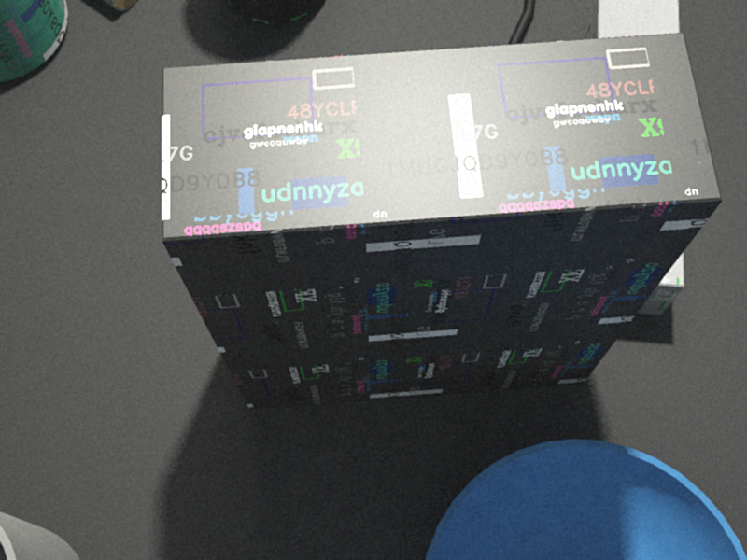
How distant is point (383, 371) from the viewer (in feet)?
1.441

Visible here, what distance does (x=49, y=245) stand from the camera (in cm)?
51.9

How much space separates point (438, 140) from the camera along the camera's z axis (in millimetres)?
298

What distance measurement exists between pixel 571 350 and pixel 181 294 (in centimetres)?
20.5

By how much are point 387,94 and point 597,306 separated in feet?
0.422

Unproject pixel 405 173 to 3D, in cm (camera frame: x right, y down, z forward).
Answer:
(1.0, -3.2, 29.4)

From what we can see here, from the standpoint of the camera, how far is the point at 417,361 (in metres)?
0.428

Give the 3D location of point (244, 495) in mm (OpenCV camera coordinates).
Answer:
(-63, 104, 471)

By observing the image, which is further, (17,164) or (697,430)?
(17,164)

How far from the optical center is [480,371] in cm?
45.2

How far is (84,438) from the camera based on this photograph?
0.481m

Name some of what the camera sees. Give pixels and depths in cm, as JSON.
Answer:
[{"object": "box", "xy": [430, 211], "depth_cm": 29.0}]

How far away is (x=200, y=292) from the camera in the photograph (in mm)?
329

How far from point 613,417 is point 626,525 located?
0.180 ft

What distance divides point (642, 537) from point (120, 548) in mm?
246

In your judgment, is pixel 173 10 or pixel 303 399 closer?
pixel 303 399

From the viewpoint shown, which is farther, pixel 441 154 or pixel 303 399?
pixel 303 399

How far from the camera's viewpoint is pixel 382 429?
18.98 inches
